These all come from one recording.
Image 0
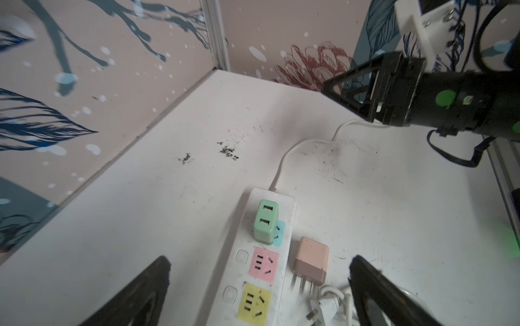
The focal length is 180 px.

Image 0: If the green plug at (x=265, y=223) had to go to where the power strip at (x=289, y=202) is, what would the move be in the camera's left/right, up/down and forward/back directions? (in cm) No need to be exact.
right by 4 cm, up by 1 cm, forward by 6 cm
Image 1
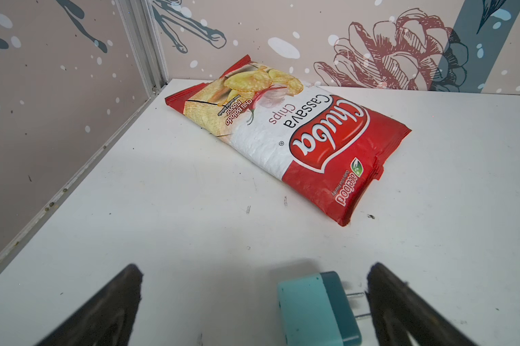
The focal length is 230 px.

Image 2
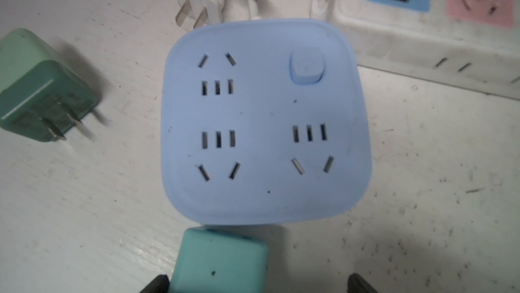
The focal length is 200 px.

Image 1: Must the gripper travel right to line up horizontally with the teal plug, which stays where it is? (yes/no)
yes
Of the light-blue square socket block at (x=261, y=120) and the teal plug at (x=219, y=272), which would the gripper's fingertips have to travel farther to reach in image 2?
the light-blue square socket block
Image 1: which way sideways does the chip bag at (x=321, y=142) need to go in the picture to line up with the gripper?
left
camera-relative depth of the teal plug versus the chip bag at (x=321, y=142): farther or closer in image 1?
closer
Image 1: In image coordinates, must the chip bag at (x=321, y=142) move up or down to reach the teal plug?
down
